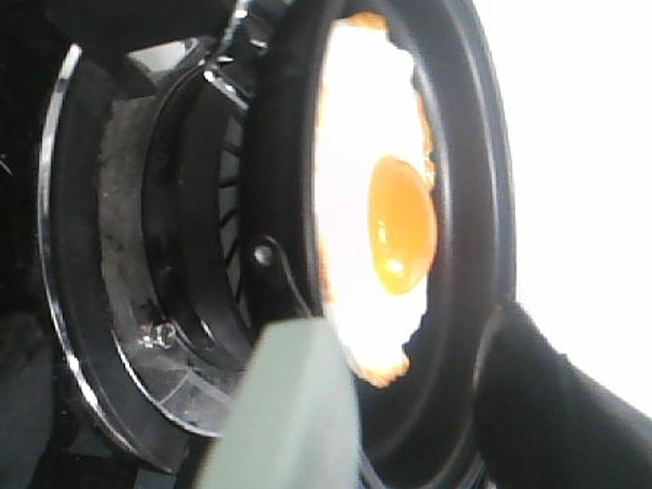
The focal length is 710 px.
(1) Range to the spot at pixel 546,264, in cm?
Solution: 70.1
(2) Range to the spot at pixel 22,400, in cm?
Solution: 9.2
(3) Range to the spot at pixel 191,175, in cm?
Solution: 20.6
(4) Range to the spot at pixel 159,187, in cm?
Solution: 21.1
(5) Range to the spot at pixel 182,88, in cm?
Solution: 21.9
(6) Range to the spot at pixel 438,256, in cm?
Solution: 28.7
